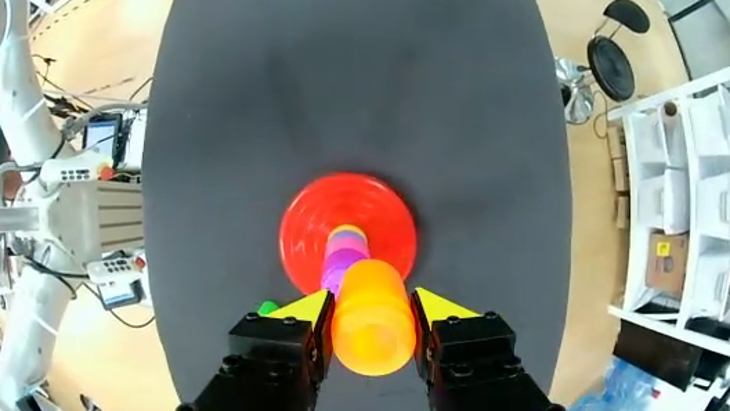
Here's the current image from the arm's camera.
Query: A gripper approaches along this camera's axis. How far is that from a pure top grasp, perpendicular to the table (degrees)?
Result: roughly 2°
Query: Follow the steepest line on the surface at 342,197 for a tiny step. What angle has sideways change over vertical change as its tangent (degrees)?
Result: roughly 84°
